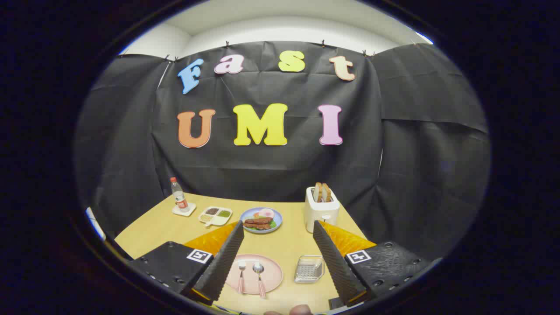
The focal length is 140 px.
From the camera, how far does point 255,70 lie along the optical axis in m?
0.732

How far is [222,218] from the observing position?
0.562 meters

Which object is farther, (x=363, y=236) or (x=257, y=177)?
(x=257, y=177)

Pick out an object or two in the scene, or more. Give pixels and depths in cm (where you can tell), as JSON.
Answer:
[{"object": "wire cutlery holder", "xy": [308, 268]}, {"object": "coaster", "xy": [184, 211], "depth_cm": 54.6}, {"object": "pink plate", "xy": [271, 273]}, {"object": "fork", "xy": [241, 276]}, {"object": "divided condiment dish", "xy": [215, 215], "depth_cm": 57.1}, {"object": "person", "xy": [301, 309]}]

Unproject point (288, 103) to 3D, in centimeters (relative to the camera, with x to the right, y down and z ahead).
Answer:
(2.6, -40.2, 79.9)

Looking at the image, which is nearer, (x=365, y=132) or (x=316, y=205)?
(x=316, y=205)

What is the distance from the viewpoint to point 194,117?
770mm

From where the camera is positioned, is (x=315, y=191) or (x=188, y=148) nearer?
(x=315, y=191)

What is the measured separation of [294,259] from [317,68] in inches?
47.19

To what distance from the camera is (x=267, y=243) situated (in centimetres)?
45.6

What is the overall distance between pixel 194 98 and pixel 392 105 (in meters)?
1.380

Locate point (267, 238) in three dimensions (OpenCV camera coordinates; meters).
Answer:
(-0.068, 0.361, 0.487)

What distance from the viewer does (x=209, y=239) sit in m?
0.090

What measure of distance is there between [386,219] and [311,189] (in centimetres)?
70.7

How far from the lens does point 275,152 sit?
854mm

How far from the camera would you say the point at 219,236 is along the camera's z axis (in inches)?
3.87

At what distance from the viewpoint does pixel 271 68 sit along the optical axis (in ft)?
2.405

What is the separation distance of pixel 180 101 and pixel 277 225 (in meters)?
1.111
